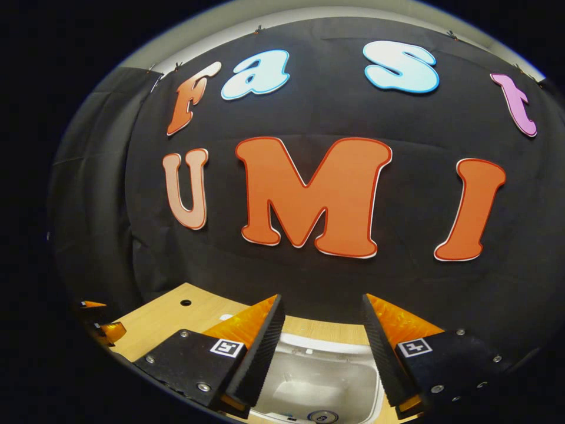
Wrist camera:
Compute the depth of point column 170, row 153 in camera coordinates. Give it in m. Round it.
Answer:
About 0.58m from the camera.
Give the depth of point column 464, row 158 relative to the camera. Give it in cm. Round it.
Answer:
The depth is 24cm.
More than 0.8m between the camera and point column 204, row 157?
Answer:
nope
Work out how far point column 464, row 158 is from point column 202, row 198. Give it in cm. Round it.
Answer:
71cm or so.
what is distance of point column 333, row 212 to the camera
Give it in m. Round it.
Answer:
Approximately 0.39m.
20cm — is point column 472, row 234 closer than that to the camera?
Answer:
nope
